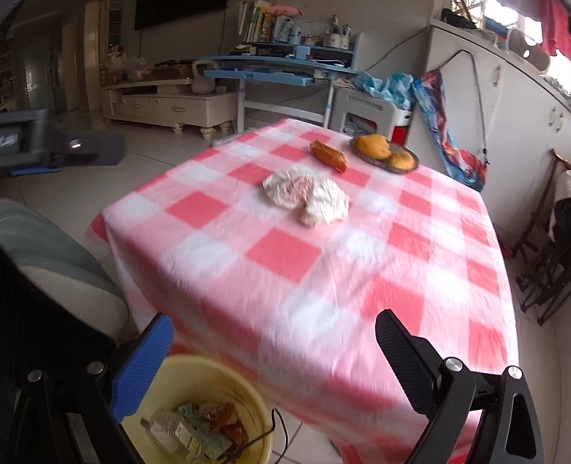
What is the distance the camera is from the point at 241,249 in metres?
0.227

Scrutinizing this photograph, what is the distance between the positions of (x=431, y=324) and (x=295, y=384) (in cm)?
13.2

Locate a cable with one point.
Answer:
(261,437)

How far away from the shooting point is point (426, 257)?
25.3 cm

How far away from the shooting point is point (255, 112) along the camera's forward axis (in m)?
1.648

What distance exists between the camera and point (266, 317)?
0.579ft

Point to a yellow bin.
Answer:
(250, 411)

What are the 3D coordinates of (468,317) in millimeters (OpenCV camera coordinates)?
(183, 81, 188)

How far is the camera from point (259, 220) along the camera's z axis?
0.265 meters

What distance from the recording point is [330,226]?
0.273m

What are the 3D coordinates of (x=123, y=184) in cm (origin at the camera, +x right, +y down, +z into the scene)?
(-83.2, -25.9, 108.6)

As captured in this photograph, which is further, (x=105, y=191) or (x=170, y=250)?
(x=105, y=191)

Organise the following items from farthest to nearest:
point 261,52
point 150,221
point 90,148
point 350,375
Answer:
point 261,52, point 150,221, point 350,375, point 90,148

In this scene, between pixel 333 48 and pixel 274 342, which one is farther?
pixel 333 48

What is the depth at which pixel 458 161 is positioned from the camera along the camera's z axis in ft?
3.222

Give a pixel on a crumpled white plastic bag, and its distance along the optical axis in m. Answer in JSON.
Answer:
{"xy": [307, 194], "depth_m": 0.269}

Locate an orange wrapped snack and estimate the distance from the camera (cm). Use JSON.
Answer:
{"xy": [329, 156], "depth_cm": 38.7}

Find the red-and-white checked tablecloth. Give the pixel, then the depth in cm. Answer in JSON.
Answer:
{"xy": [315, 297], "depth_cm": 19.6}

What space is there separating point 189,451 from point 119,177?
1.324 m

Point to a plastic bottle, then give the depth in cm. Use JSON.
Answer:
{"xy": [161, 433], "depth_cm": 27.2}

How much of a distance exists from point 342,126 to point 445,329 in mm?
1272

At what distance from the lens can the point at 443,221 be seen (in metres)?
0.321

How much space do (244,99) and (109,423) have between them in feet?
5.658
